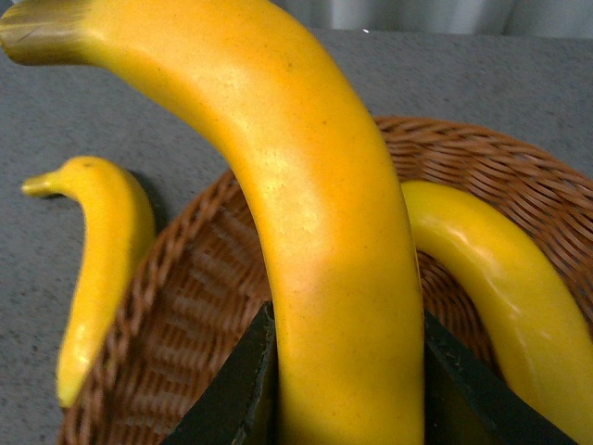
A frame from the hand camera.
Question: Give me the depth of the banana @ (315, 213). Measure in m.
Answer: 0.071 m

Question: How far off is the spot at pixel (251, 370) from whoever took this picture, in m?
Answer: 0.072 m

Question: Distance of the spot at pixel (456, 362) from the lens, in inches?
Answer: 2.9 in

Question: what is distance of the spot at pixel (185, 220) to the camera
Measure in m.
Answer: 0.195 m

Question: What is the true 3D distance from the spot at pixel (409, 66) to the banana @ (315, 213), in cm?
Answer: 31.5 cm

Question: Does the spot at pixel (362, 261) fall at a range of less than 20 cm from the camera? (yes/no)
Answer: Yes

